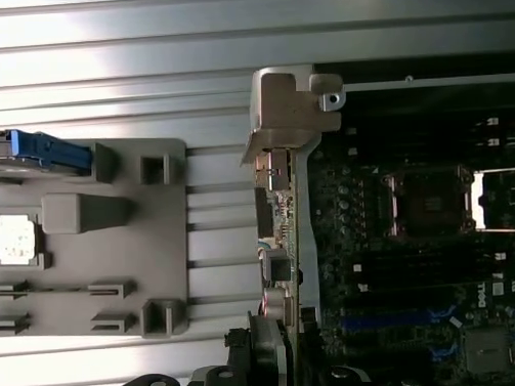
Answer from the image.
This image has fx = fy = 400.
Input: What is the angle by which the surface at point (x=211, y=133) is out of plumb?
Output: ~90°.
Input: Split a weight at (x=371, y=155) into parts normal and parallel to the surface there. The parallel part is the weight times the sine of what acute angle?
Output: ~7°.
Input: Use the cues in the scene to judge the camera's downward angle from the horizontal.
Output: ~88°.
